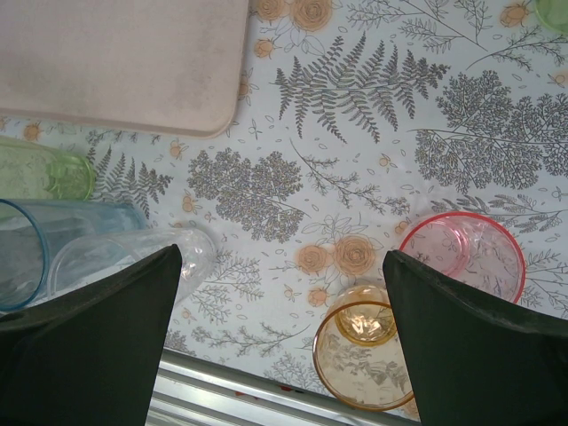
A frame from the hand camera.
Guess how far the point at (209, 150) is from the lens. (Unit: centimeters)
About 35.9cm

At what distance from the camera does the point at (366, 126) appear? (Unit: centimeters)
About 32.7cm

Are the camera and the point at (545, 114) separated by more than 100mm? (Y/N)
Y

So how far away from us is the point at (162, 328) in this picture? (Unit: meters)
About 0.129m

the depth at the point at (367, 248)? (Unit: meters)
About 0.335m

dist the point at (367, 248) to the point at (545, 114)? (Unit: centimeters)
About 19.1cm

